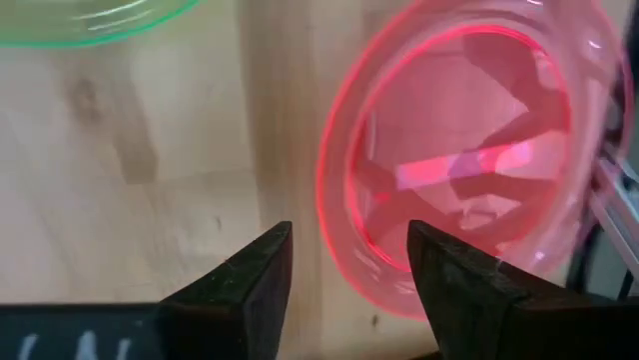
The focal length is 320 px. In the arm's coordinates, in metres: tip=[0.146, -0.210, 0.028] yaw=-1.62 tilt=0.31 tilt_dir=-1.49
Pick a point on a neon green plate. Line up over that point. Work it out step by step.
Neon green plate: pixel (41, 23)
Spot straight below the gripper: (320, 203)
Gap right in the picture ≈ -0.088 m
Gap up in the picture ≈ 0.069 m
Picture right, in the arm's axes = (cos(yaw), sin(yaw)) = (cos(-1.62), sin(-1.62)) = (-0.049, -0.999)
Picture up, in the arm's axes = (-sin(yaw), cos(yaw)) = (0.999, -0.049)
Move = gap right · picture right + gap up · picture up = -0.088 · (-0.049, -0.999) + 0.069 · (0.999, -0.049) = (0.073, 0.085) m
Target = tip + move = (0.146, -0.210) + (0.073, 0.085) = (0.219, -0.125) m
Distance to move = √(0.073² + 0.085²) = 0.112 m
Lined up already (within 0.02 m)? 0.112 ≥ 0.02, so no
